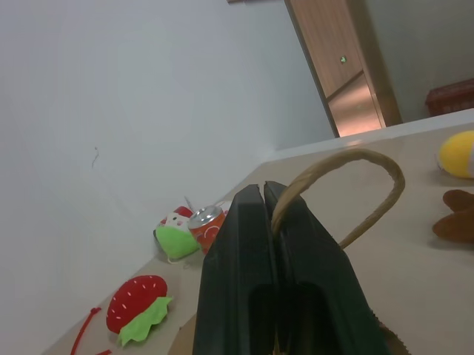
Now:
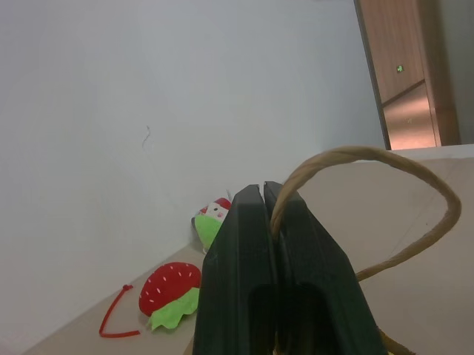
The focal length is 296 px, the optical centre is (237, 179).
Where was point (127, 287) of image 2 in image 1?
[95, 310]
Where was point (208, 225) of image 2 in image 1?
[170, 235]
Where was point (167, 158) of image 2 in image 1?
[120, 175]
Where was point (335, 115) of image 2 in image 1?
[283, 112]
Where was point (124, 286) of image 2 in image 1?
[92, 310]
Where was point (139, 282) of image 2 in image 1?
[106, 302]
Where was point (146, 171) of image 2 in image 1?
[100, 191]
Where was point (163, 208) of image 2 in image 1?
[123, 225]
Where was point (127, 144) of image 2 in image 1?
[76, 167]
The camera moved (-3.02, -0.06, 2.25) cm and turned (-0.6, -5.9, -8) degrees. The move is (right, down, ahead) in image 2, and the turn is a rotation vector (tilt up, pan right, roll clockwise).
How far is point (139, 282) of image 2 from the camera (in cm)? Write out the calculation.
Same point in image 1: (106, 302)
Lens distortion: small
Without the rotation = (106, 302) rotated by (0.6, 5.9, 8) degrees = (127, 277)
Shift in x = 127 - 139 = -12 px
Pixels from centre = 127 - 237 = -110 px
Depth = (focal length * move right - pixels from centre * move ahead) / shift = (296 * (-3.02) - (-110) * 2.25) / (-12) = (-893.92 - (-247.5)) / (-12) = -646.42 / (-12) = 53.9 cm
